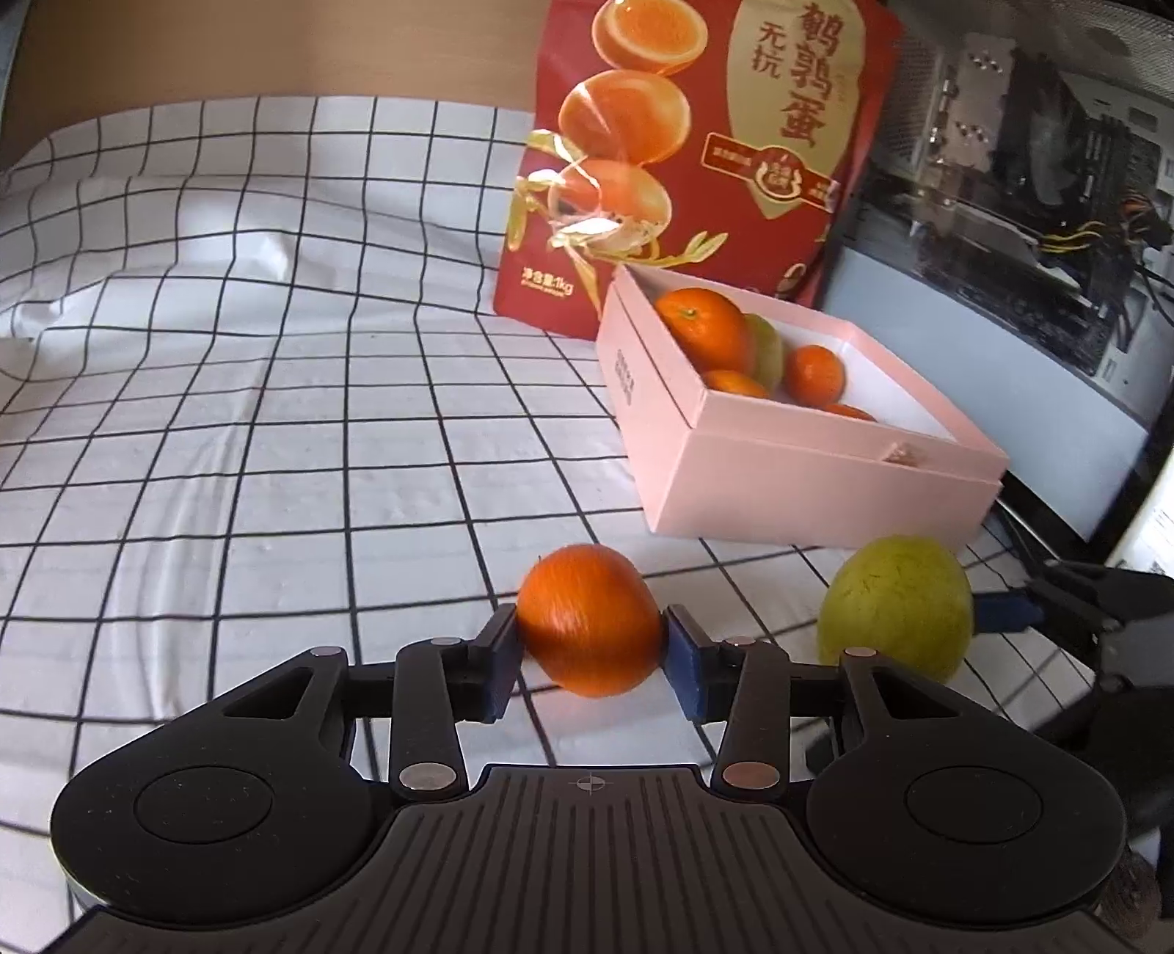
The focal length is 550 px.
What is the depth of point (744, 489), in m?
0.218
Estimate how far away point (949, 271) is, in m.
0.366
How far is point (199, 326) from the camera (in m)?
0.276
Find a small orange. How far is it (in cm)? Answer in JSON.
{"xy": [588, 617], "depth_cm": 12.8}
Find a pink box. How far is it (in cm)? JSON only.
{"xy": [719, 465], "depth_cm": 21.0}
